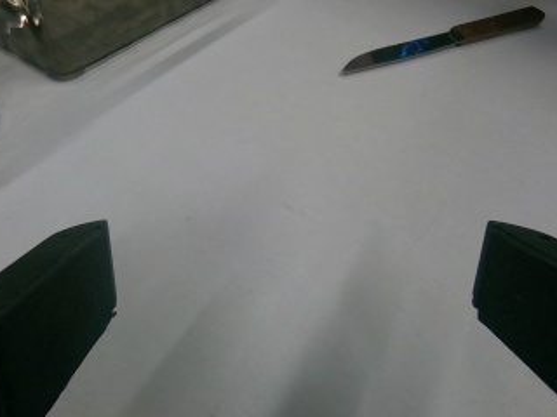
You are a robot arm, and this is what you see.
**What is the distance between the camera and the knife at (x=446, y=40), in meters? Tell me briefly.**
Depth: 0.270 m.

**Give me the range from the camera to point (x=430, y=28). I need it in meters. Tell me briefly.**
Point (x=430, y=28) sits about 0.287 m away.

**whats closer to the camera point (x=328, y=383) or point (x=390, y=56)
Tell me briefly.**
Point (x=328, y=383) is closest.

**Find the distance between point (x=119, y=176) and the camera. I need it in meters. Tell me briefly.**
Around 0.159 m.

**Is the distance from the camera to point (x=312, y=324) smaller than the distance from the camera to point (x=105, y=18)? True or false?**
True.

